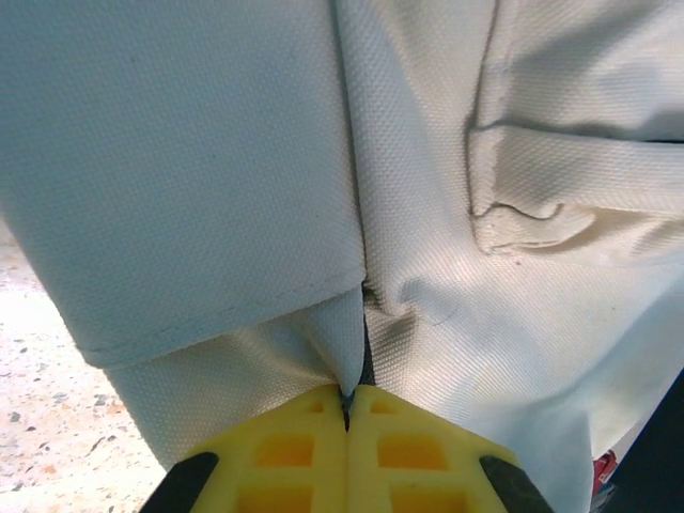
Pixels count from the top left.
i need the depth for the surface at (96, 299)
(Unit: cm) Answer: Roughly 7.2 centimeters from the viewpoint.
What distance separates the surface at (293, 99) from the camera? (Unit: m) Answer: That's 0.078 meters.
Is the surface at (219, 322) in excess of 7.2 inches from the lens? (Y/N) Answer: N
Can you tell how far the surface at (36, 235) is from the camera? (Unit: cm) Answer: Around 6.8 centimeters.
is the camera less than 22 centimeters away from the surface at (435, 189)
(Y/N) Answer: Y
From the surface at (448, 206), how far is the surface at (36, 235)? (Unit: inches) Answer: They're about 3.3 inches apart.
